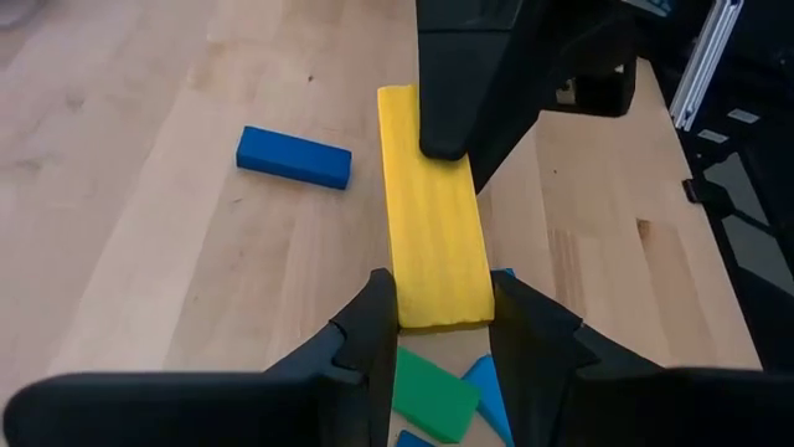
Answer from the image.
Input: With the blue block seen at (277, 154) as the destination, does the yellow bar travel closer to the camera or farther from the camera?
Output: Farther.
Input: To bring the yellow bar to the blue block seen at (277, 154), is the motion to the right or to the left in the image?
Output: Left.
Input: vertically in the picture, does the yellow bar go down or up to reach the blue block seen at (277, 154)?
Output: Up.
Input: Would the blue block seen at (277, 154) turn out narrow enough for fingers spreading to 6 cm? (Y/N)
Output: Y.
